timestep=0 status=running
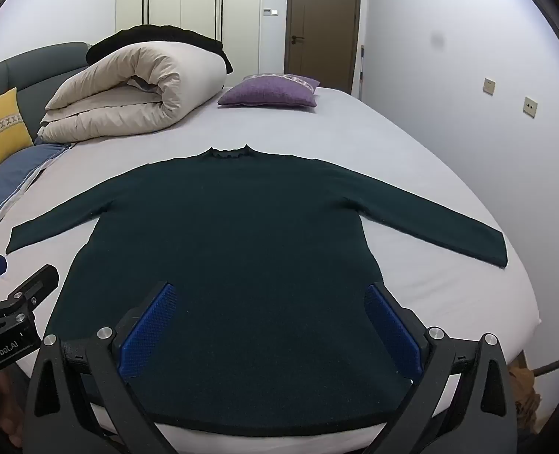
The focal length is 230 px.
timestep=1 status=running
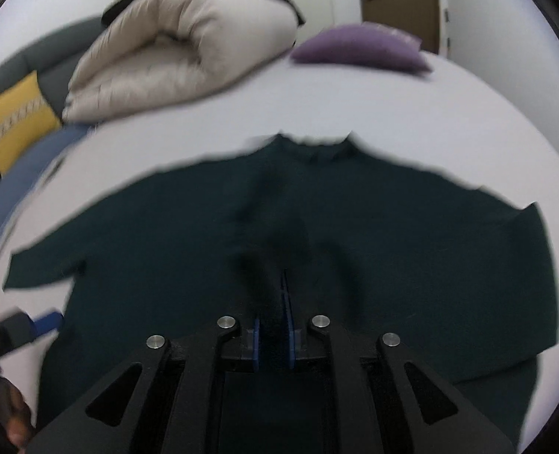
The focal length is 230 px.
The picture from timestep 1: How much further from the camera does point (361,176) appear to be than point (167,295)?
Point (361,176) is farther by 7.9 cm.
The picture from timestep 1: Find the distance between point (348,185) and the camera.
Close to 27.2 cm.
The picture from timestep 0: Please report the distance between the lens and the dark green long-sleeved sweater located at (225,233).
Its depth is about 33.8 cm.
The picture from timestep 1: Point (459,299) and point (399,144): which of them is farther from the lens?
Point (399,144) sits farther back.
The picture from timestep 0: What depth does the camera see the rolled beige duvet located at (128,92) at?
I'd say 64.6 cm.
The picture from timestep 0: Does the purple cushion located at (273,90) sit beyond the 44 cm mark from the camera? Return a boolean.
true
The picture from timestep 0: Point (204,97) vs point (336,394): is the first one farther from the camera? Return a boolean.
true
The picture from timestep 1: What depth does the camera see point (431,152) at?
Its depth is about 30.9 cm.
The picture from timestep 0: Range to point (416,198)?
The camera is 43.9 cm from point (416,198).
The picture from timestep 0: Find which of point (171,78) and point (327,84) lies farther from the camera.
Point (327,84) is the farther one.
